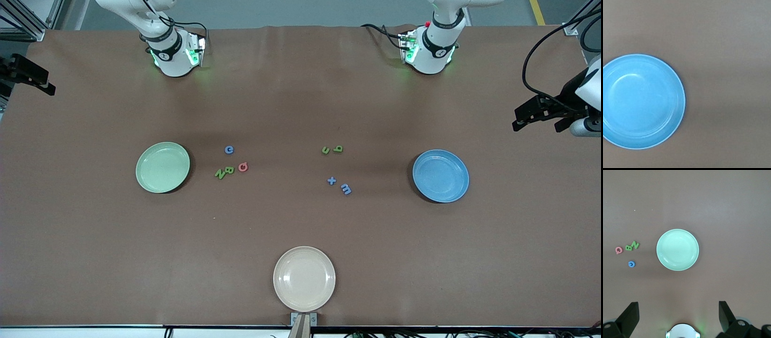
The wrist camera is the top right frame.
Question: Please give distance of the surface at (756,74) from the blue plate seen at (637,100).
Answer: 259 millimetres

Question: Give the 3D distance separating the surface at (680,46) and the surface at (737,69).
Answer: 130 millimetres

Question: Need depth of the blue plate seen at (637,100) from the camera.
Answer: 586 millimetres

Question: Could you tell me how far apart the surface at (758,79) and the surface at (767,164) really are?
Answer: 194 millimetres

Question: please estimate depth for the surface at (758,79)
Answer: 640 millimetres

Question: Based on this photo, what's the distance between the surface at (735,95) and the surface at (722,150)?
Answer: 125 millimetres

Question: Along the viewing direction, how far away is the surface at (756,74)?
Answer: 637 millimetres

